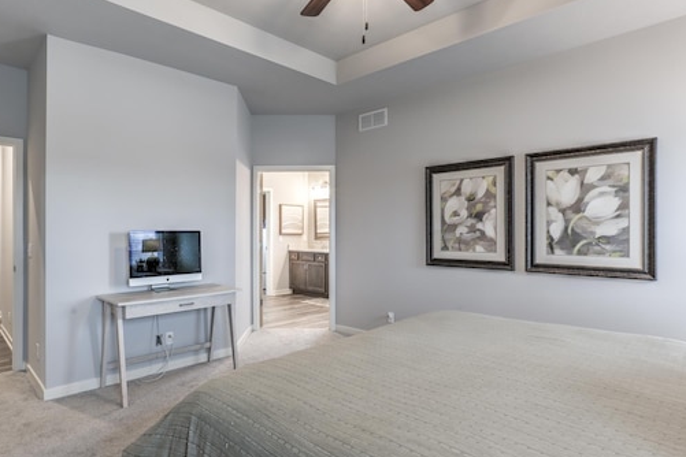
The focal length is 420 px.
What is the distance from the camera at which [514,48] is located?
3.33 metres

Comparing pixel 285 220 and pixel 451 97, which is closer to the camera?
pixel 451 97

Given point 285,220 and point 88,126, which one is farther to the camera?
point 285,220

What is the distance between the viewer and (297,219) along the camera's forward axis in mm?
8351

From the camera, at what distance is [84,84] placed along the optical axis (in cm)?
305

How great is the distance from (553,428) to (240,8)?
3151mm

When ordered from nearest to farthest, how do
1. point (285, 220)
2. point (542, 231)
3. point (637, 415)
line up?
1. point (637, 415)
2. point (542, 231)
3. point (285, 220)

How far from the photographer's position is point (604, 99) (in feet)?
10.6

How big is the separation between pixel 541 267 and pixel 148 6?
11.4ft

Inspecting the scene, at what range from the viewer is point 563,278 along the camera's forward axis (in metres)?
3.41

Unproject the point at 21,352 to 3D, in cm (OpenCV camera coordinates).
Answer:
(-285, 110, 346)

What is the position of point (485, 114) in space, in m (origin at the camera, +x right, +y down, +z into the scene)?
(1.25, -1.02, 3.84)

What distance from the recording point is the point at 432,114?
4197 mm

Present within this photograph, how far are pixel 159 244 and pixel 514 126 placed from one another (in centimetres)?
313

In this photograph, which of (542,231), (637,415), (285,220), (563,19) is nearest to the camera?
(637,415)

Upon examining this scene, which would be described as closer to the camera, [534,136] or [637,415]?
[637,415]

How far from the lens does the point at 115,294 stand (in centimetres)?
314

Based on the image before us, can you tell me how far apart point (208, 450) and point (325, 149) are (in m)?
4.14

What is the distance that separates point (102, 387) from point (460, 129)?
12.4 ft

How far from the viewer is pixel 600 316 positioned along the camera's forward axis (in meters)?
3.23

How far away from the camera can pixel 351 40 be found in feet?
11.8

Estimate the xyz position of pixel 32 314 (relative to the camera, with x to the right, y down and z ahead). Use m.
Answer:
(-2.61, 0.72, 3.29)

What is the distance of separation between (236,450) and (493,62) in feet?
11.5
